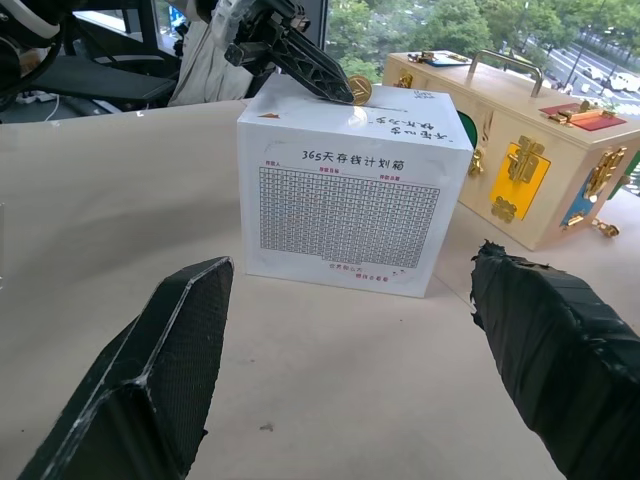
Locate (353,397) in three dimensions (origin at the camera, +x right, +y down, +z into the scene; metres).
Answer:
(0.027, 0.108, 0.270)

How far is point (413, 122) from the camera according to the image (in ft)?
0.950

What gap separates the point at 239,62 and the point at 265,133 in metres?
0.058

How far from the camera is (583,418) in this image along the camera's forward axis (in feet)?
0.208

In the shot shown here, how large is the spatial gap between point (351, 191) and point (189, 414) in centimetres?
23.7

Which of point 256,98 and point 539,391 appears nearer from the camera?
point 539,391

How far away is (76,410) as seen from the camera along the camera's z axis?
5.5cm

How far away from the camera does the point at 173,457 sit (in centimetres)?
6.7

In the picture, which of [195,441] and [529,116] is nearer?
[195,441]

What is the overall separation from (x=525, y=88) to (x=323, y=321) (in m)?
0.348

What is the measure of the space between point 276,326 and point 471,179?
0.941 ft

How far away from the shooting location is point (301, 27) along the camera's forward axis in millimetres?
303

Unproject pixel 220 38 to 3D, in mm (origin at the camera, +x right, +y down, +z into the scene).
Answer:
(-68, -147, 285)

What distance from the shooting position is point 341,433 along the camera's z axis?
247 mm

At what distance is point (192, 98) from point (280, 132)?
2.924 ft

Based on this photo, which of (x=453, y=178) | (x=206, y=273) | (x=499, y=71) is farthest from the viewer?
(x=499, y=71)

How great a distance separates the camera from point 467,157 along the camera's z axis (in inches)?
10.37

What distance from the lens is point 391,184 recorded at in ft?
0.933

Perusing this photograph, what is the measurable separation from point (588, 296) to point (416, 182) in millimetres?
216

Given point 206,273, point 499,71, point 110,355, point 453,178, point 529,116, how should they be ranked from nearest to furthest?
point 110,355 < point 206,273 < point 453,178 < point 529,116 < point 499,71

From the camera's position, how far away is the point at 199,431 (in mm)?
78

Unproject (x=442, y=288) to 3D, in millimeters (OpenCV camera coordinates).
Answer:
(116, 44, 355)
